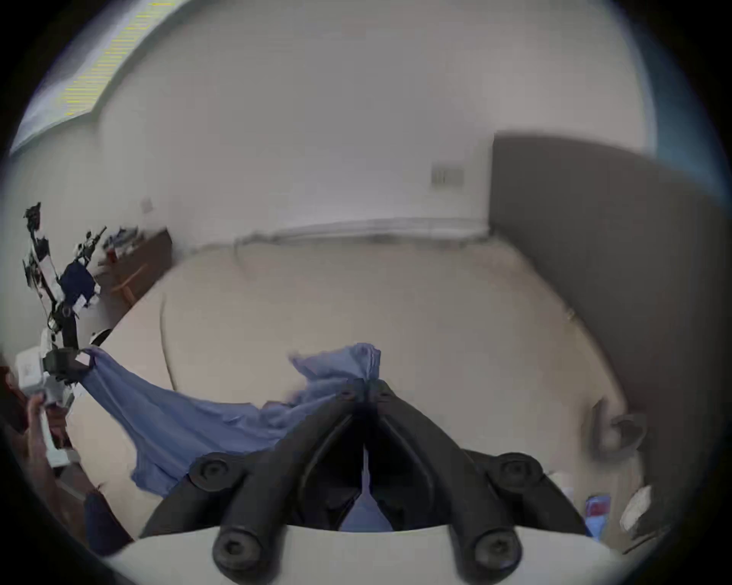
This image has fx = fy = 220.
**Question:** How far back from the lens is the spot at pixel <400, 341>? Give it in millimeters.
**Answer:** The depth is 492 mm.

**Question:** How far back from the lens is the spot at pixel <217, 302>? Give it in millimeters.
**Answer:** The depth is 692 mm.

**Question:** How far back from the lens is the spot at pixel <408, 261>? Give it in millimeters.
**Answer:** The depth is 804 mm.

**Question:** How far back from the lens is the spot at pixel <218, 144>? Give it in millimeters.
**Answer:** The depth is 880 mm.

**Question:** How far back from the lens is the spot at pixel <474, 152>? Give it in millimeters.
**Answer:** The depth is 864 mm.

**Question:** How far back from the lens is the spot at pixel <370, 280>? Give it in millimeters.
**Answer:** The depth is 722 mm.

